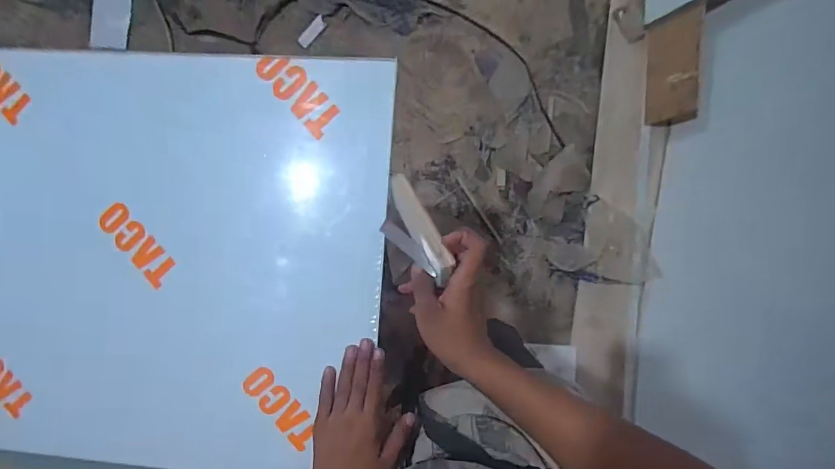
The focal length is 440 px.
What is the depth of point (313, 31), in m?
1.31
